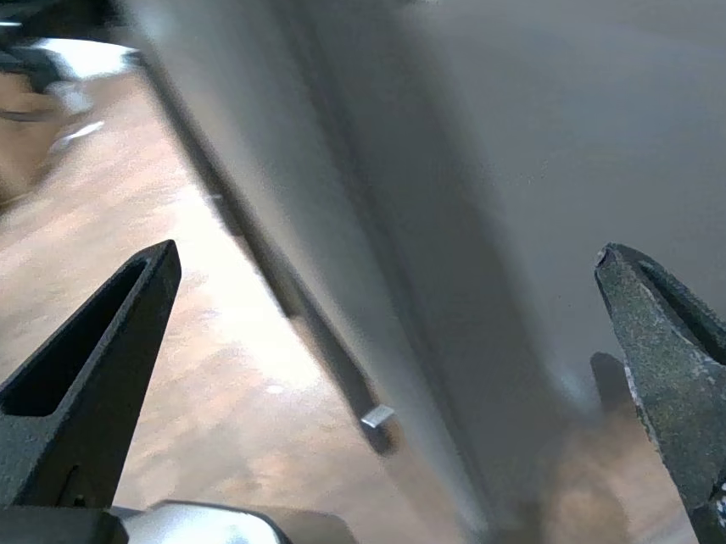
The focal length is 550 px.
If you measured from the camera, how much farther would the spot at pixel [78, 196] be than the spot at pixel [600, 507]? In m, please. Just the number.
0.942
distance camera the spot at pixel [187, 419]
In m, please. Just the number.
0.975
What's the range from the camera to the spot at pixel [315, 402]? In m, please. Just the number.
0.912
